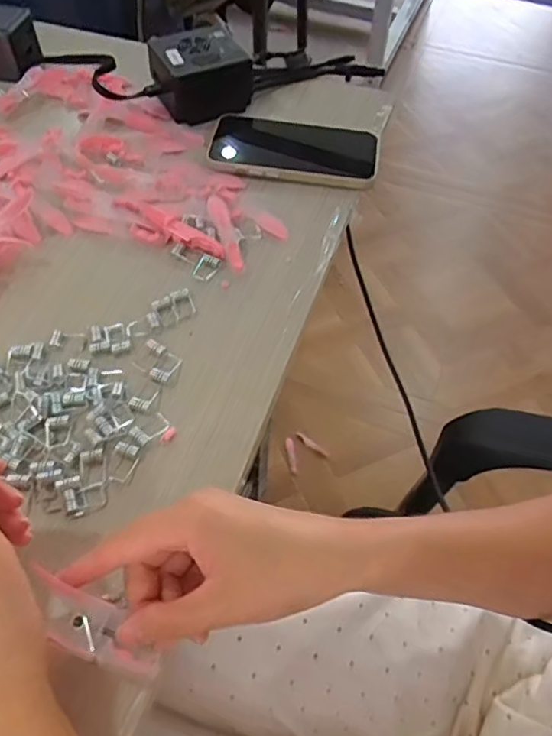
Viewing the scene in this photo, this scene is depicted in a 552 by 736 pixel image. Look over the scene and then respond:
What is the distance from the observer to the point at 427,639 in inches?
15.61

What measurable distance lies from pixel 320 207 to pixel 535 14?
2.149 metres

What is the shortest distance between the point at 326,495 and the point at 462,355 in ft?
1.514

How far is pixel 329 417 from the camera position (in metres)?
1.239

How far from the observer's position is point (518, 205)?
5.160 feet

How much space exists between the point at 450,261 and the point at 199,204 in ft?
3.596

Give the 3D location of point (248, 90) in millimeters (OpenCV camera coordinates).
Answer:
(-25, -253, 536)

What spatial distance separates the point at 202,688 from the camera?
1.145 feet

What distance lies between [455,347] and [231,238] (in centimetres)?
97.8

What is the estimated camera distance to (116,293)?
0.414 m

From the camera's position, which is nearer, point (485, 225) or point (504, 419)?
point (504, 419)

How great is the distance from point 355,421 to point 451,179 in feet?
2.718

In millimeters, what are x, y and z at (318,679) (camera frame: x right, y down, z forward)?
(27, 195, 364)

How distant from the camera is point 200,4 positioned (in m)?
1.574

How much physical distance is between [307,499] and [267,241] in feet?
2.478

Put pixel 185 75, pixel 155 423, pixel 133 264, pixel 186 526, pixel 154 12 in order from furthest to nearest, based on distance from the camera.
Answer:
pixel 154 12 > pixel 185 75 > pixel 133 264 > pixel 155 423 > pixel 186 526

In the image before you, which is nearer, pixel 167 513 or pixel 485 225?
pixel 167 513

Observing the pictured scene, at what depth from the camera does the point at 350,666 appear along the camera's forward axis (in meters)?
0.371

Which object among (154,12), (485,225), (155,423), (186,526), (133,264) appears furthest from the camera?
(154,12)

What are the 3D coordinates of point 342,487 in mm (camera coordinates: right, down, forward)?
(128, 231, 1133)

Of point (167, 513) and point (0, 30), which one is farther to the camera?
point (0, 30)

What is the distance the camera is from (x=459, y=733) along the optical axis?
40.3cm

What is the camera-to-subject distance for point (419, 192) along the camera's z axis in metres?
1.636
